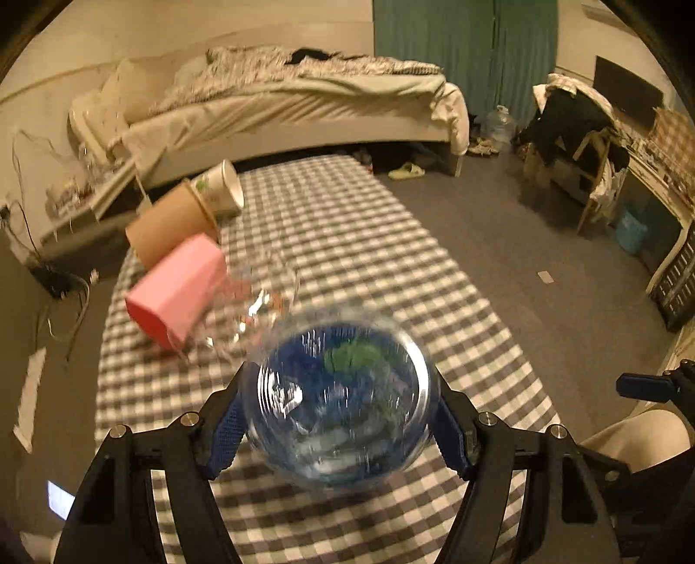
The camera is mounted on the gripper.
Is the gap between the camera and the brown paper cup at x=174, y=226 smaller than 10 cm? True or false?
false
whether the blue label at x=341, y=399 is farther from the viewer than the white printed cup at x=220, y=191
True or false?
false
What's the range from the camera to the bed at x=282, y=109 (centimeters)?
I'd estimate 101.6 cm.
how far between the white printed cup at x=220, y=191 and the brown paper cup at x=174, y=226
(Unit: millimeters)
I'd say 93 mm.
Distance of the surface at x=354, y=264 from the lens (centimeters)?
The surface at x=354, y=264 sits about 26.5 cm away.
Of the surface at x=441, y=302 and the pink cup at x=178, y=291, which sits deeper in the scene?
The surface at x=441, y=302 is further away.
